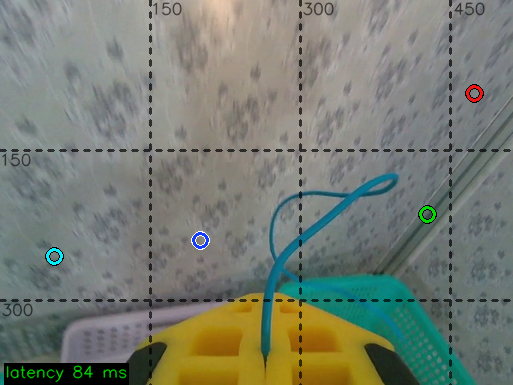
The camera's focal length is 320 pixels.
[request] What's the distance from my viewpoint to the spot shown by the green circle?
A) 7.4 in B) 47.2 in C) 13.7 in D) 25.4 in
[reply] D
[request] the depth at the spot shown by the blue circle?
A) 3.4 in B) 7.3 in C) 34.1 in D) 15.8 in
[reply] D
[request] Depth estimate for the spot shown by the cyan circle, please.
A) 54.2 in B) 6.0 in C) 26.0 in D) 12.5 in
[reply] D
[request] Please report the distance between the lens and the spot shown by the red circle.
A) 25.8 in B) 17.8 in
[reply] B
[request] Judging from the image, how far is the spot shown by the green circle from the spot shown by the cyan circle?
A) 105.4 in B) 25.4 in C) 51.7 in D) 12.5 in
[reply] B
